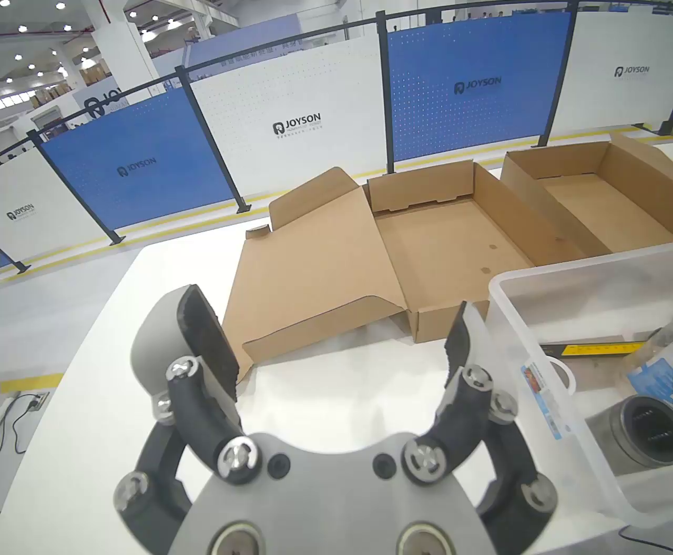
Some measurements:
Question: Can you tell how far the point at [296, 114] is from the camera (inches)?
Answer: roughly 79.0 in

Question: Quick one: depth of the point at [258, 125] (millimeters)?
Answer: roughly 2038 mm

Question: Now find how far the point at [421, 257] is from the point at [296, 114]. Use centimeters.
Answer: roughly 215.3 cm

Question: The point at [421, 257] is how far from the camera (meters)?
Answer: roughly 0.409 m

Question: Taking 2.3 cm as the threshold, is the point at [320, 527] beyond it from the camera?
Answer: yes

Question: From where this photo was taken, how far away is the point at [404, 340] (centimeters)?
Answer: roughly 32.0 cm

